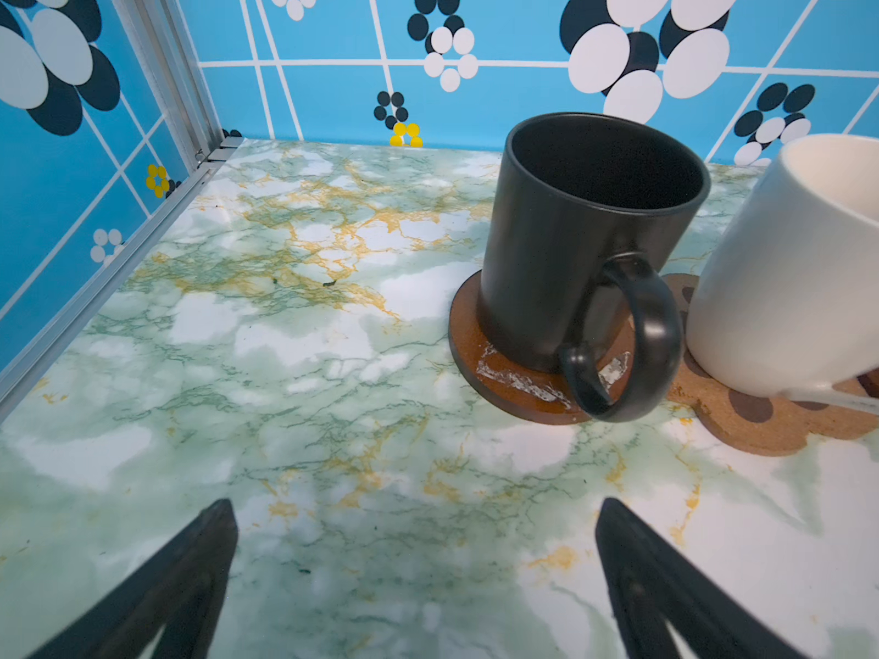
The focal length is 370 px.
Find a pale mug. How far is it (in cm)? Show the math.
Position in the image: (803, 312)
Endpoints: (802, 138), (802, 400)
Span in the image = 400 - 138 = 262 px
Real span: about 11.4 cm
Distance from the camera = focal length * real span / span in the image = 370 * 11.4 / 262 = 16.1 cm
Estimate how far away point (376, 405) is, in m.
0.202
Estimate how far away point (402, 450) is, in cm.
18.7
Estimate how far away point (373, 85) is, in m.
0.396
